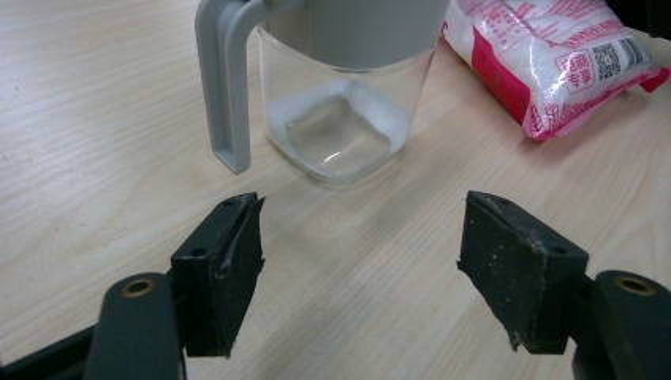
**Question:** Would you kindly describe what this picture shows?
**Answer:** Two black gripper fingers are open in front of a clear container with a grey handle and some white contents, beside a pink and white packet on a light wood-grain tabletop.

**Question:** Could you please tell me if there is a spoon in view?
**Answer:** No, there is no spoon in view.

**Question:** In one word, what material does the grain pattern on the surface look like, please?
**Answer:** Wood

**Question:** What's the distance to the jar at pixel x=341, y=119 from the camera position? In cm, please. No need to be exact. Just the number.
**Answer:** 15

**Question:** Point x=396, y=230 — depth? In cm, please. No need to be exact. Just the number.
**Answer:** 17

